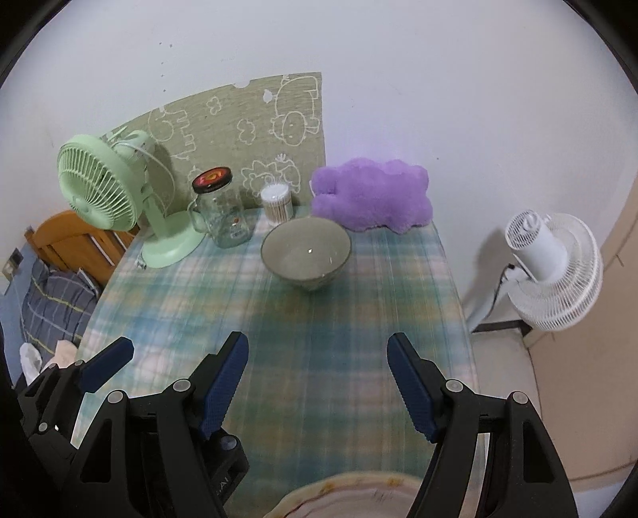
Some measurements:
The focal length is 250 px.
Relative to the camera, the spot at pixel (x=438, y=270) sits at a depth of 37.3 cm.
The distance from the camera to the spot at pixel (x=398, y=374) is 9.7 cm.
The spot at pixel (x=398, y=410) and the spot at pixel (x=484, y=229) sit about 52.1 cm from each other.
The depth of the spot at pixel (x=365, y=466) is 20.7 cm.
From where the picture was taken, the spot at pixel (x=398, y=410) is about 24.7 cm away.
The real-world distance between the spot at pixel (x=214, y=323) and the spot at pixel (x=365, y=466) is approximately 28.4 cm.
